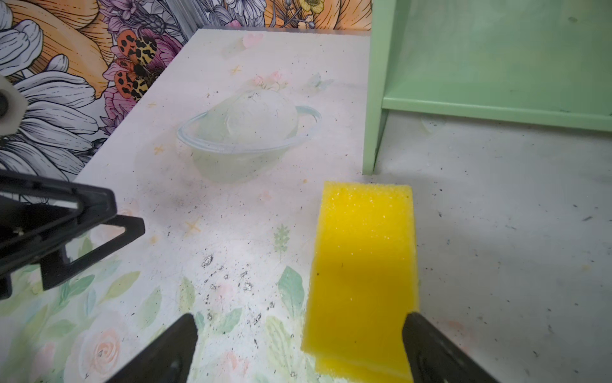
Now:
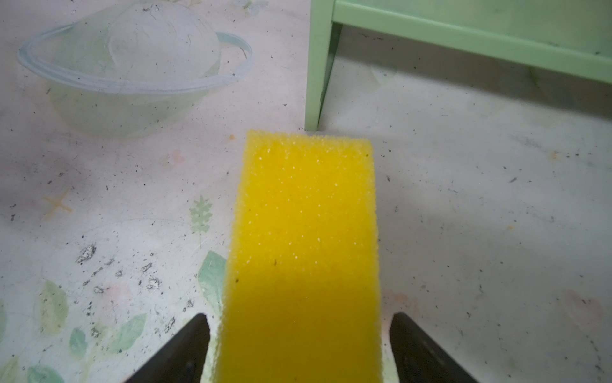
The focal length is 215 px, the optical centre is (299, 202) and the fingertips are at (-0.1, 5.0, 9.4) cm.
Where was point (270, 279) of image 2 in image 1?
[339, 275]
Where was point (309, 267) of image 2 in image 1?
[365, 270]
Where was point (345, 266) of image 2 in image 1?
[390, 272]
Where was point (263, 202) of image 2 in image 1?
[334, 227]
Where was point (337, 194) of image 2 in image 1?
[384, 223]
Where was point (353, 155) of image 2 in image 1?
[397, 197]
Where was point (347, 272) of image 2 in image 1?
[392, 276]
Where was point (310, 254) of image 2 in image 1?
[366, 262]
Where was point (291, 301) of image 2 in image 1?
[353, 291]
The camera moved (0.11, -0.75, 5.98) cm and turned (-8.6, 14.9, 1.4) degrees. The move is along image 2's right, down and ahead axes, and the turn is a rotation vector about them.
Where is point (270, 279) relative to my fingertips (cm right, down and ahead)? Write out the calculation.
Match in image 1: (339, 275)
Lens distortion: small
Without the rotation = (339, 275) rotated by (8.6, -14.9, -1.4) degrees = (283, 239)
Shift in y = 239 - 279 = -40 px
Pixels from centre = 239 - 202 = 37 px
Depth = (focal length · move down - pixels from centre · move ahead) / shift = (215 · (-0.75) - 37 · 5.98) / (-40) = (-161.25 - 221.26) / (-40) = -382.51 / (-40) = 9.6 cm
Right of the camera ≈ -1.3 cm
Down from the camera ≈ 3.2 cm
From the fingertips = (right, down, depth) - fingertips = (-1.3, 3.2, 9.6) - (-0.1, 5.0, 9.4) = (-1.2, -1.8, 0.2) cm
Between the fingers? maybe
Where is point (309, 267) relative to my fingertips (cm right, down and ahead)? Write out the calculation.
Match in image 1: (365, 270)
Lens distortion: small, but non-square pixels can throw off triangulation
Depth by eye ≈ 9.4 cm
Right of the camera ≈ 0.4 cm
Down from the camera ≈ 2.7 cm
From the fingertips = (right, down, depth) - fingertips = (0.4, 2.7, 9.4) - (-0.1, 5.0, 9.4) = (0.5, -2.3, 0.0) cm
Between the fingers? no
